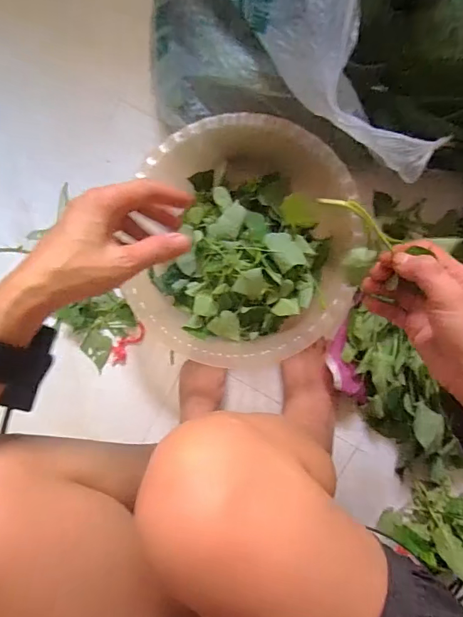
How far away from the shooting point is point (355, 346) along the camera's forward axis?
60.7cm

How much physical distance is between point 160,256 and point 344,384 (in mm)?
392

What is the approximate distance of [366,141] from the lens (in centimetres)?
49.1

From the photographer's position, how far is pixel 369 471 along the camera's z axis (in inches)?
25.35

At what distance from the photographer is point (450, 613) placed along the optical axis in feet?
1.154

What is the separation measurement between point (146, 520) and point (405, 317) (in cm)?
27.6

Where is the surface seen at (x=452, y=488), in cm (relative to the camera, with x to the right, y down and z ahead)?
(32.8, 27.2, 62.7)

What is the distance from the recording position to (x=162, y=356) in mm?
678

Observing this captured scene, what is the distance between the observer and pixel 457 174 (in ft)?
2.002

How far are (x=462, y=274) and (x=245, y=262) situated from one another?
0.302m

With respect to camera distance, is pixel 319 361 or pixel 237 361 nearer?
pixel 237 361

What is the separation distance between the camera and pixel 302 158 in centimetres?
59.6

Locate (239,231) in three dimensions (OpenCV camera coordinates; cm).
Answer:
(0.8, -10.6, 61.3)

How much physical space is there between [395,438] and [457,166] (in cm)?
38.8

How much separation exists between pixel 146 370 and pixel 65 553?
40.0 cm

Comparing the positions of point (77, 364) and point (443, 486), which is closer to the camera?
point (443, 486)

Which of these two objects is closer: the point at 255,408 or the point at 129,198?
the point at 129,198

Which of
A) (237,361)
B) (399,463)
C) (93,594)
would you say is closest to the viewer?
(93,594)

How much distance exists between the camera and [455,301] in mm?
315

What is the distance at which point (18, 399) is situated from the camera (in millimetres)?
327

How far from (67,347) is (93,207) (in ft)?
1.468

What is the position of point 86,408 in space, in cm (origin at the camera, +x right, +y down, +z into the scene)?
(-24.4, 17.0, 68.4)

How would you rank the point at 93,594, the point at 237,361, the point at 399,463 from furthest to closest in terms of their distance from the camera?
1. the point at 399,463
2. the point at 237,361
3. the point at 93,594
